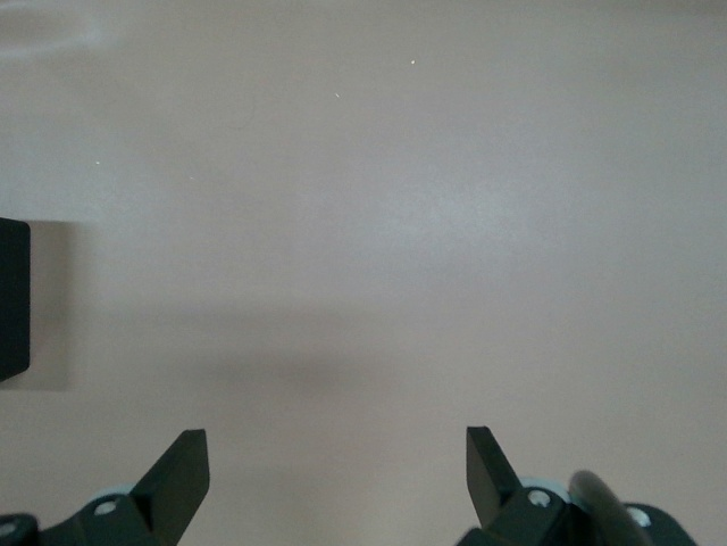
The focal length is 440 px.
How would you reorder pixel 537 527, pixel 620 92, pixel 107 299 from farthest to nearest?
1. pixel 107 299
2. pixel 620 92
3. pixel 537 527

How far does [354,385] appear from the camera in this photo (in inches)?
25.24

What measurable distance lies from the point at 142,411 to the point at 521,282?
59.0 centimetres

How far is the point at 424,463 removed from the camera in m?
0.643

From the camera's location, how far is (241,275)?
63.9 cm

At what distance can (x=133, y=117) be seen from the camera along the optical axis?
632 millimetres

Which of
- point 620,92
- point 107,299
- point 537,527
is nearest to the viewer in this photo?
point 537,527

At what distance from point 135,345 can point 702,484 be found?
2.795 feet

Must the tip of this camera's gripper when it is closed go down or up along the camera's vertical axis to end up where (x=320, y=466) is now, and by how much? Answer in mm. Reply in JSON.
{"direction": "down", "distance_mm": 225}

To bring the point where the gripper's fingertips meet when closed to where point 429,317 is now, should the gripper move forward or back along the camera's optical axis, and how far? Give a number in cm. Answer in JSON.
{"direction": "forward", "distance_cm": 46.9}

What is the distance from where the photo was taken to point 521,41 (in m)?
0.607

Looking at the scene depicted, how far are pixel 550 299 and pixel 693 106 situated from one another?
33.1 cm

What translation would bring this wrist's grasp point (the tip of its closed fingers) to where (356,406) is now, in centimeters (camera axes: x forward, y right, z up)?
(47.9, -0.4, -13.3)

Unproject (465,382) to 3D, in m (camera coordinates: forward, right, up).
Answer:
(0.635, 0.143, -0.156)

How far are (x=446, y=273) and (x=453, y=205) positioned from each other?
0.097m

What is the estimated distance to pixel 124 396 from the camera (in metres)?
0.654

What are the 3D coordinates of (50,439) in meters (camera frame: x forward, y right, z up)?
(0.661, -0.480, -0.250)

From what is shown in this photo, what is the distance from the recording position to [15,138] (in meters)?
0.639

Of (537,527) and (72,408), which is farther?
(72,408)

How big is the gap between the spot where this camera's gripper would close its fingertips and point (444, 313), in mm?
483

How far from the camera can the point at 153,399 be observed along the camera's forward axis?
0.653 meters

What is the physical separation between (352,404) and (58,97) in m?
0.620

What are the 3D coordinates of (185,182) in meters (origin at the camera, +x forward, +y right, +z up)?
(0.634, -0.262, 0.133)

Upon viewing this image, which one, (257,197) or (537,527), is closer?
(537,527)

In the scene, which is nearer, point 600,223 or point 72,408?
point 600,223

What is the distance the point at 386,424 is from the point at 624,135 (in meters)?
0.530

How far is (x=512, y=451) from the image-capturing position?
63.7cm
